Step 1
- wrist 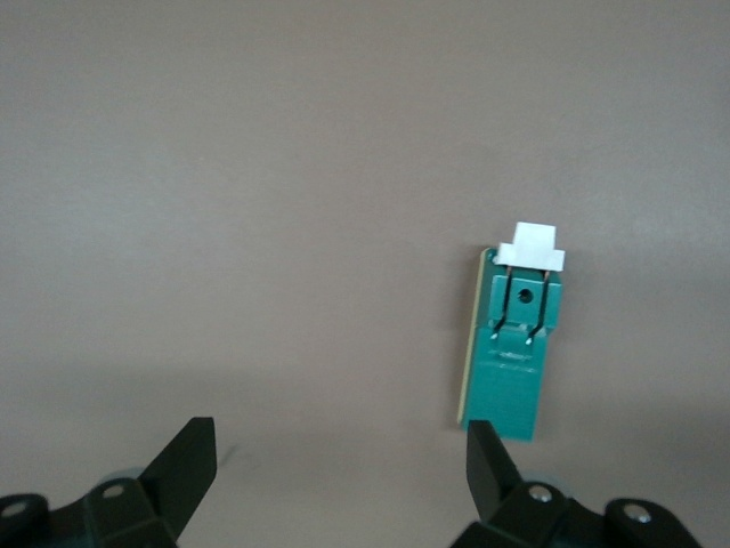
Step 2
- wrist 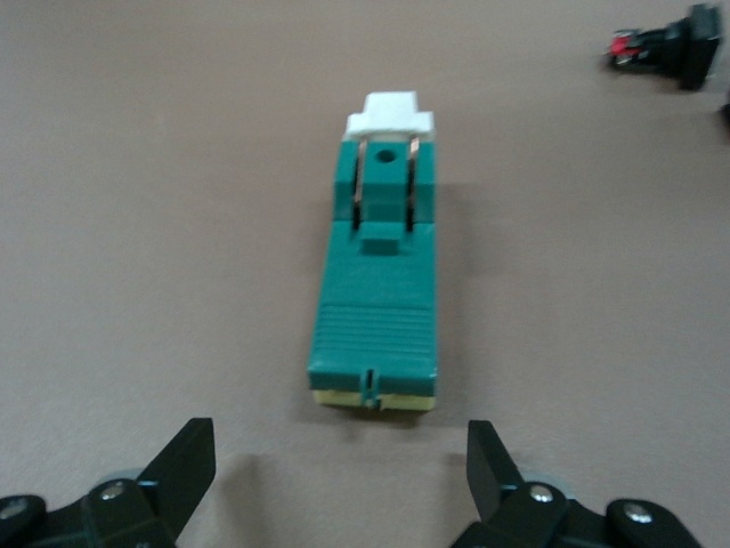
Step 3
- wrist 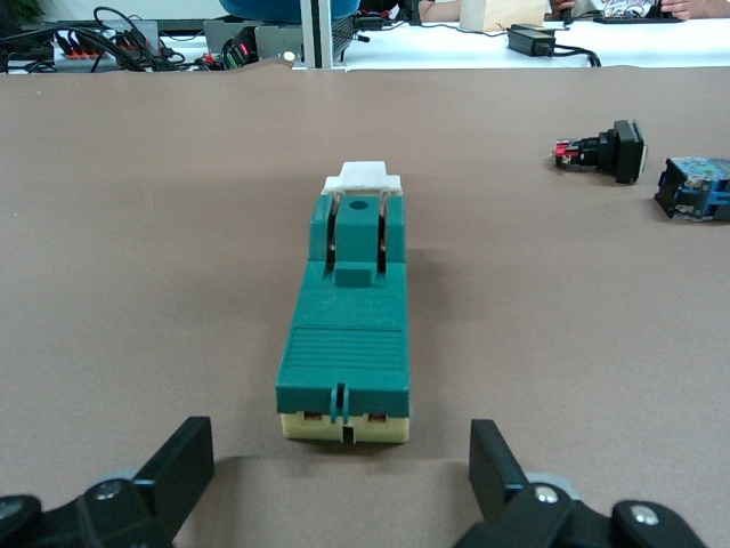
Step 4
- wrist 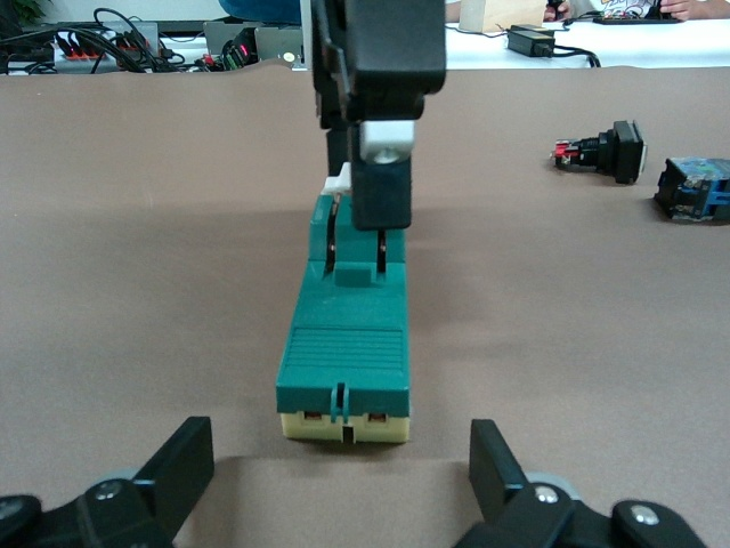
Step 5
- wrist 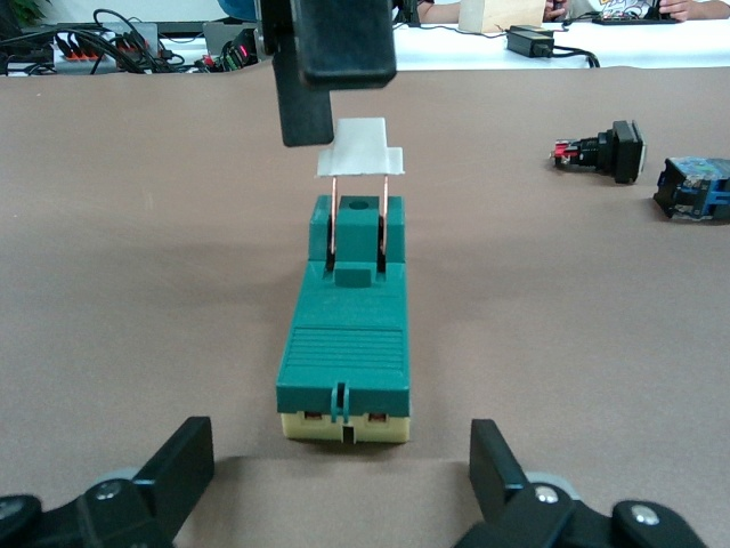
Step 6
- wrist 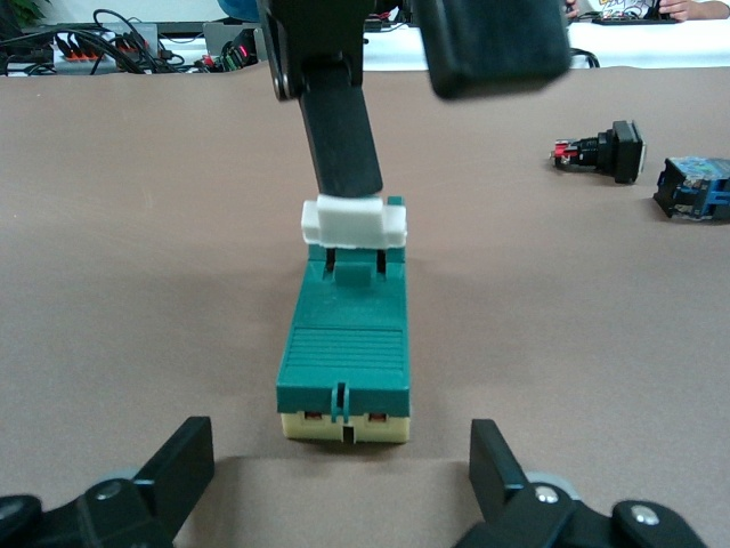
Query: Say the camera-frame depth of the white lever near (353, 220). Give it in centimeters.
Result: 17.1 cm
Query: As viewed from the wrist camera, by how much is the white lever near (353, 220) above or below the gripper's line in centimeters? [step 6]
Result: up: 8.4 cm
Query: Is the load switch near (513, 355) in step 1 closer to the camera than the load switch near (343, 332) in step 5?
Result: no
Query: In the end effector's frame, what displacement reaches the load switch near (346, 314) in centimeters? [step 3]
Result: right: 0.2 cm, then up: 4.9 cm, then forward: 0.5 cm
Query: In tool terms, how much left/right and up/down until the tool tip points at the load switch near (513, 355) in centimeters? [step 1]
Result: right: 10.1 cm, then up: 0.5 cm
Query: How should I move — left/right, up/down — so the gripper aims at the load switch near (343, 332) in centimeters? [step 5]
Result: right: 0.2 cm, then up: 4.3 cm
